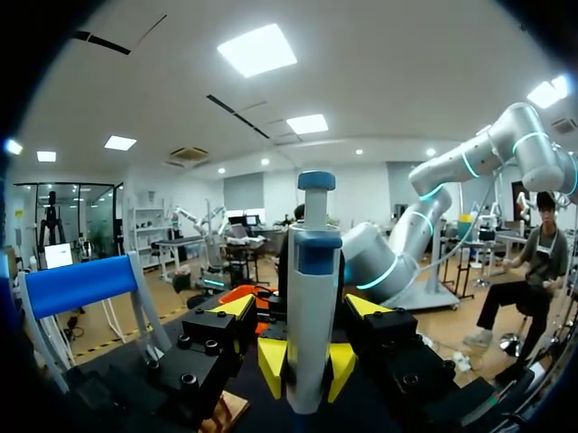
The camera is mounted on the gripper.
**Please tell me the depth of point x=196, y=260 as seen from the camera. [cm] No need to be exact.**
464 cm

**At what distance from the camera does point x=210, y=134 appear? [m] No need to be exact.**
2.88 m

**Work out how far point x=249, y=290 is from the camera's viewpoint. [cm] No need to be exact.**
62 cm

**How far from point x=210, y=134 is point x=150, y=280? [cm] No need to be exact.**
297 cm

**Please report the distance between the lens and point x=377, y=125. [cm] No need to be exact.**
290 cm

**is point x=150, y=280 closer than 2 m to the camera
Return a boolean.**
False

